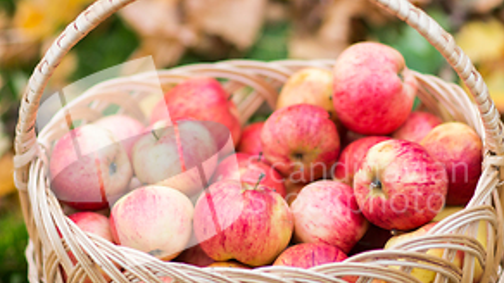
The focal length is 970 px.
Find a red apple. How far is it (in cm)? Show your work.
Pixel: (242, 223)
Edge pixels: (195, 213), (290, 233)
Span in the image = √((290 − 195)² + (233 − 213)²) = 97 px
True span ≈ 7.3 cm
Depth = focal length × true span / span in the image = 970 × 7.3 / 97 = 73.0 cm
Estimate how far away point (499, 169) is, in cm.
70.4
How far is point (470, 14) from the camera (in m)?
1.190
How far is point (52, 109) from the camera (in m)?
0.809
